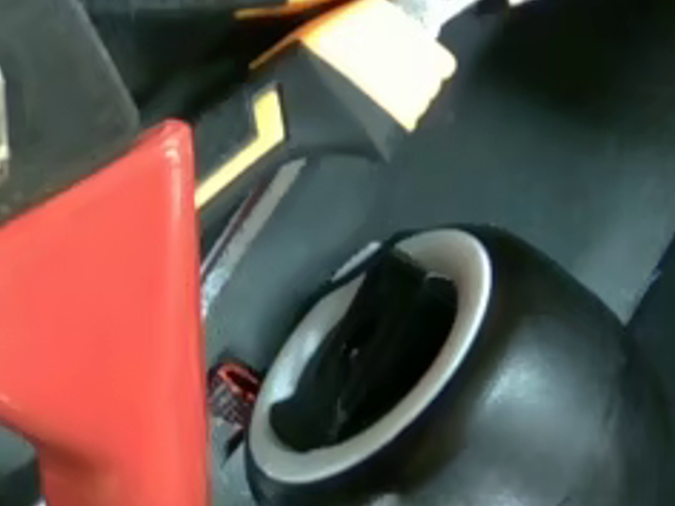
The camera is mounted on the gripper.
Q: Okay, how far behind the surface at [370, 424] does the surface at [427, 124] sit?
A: about 3.5 cm
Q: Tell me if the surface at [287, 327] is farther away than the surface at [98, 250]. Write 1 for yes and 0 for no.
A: 1
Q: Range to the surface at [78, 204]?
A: about 6.9 cm
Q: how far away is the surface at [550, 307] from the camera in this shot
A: about 12.6 cm
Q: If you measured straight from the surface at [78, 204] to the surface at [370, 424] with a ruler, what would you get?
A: about 6.8 cm
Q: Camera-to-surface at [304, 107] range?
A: about 12.1 cm
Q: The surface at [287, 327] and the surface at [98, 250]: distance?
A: about 9.6 cm
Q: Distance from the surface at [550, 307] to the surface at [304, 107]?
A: about 4.0 cm
